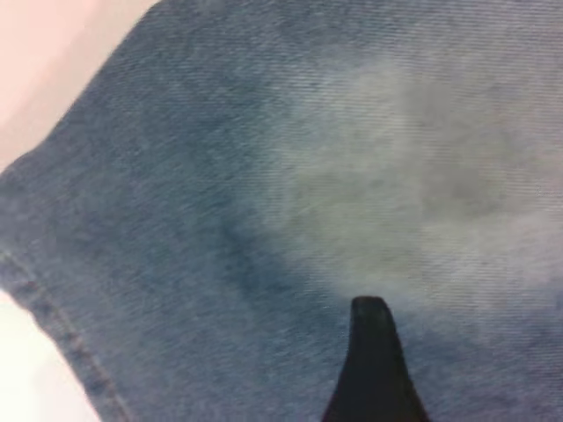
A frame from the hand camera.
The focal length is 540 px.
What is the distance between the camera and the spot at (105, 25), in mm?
approx. 205 mm
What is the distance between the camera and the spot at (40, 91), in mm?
approx. 216 mm
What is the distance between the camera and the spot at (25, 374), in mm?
approx. 255 mm
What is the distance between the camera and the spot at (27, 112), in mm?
approx. 219 mm
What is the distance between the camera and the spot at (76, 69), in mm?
approx. 212 mm
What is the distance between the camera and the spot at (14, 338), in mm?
approx. 250 mm
